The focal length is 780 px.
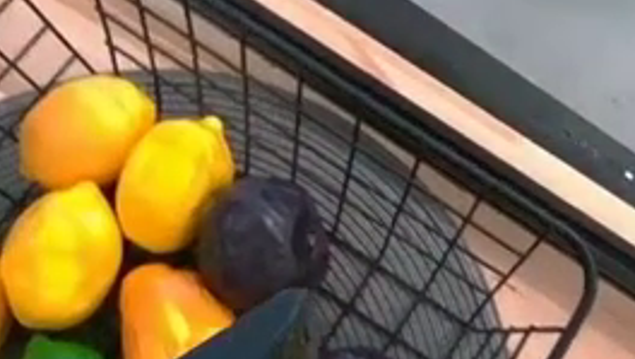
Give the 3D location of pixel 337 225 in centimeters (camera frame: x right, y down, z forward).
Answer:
(1.3, 2.4, 42.0)

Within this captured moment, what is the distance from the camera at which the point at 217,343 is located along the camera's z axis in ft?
0.289

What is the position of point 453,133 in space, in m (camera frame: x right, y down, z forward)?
(0.075, -0.025, 0.419)

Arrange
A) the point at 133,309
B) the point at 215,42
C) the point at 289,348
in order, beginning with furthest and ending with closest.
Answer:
the point at 215,42 → the point at 133,309 → the point at 289,348

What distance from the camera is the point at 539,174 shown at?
1.356 feet

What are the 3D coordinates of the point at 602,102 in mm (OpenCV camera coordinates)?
(514, -139, 1350)

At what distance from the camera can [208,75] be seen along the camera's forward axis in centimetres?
45.1

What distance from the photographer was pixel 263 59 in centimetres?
45.4

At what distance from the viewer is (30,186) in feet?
1.434

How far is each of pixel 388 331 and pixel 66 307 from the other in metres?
0.154

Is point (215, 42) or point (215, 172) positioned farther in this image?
point (215, 42)

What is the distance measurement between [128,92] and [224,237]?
100 mm

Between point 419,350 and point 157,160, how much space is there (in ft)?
0.526

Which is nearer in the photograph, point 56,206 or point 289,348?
point 289,348

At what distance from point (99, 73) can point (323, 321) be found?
17.9 cm

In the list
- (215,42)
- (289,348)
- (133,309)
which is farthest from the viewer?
(215,42)

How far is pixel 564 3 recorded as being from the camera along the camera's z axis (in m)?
1.411

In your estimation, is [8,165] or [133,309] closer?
[133,309]

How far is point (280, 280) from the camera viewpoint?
349mm

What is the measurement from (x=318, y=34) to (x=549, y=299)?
19.3 cm

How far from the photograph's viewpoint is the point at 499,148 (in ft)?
1.375

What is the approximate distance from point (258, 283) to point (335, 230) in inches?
3.21

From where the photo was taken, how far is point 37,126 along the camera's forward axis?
40.0cm
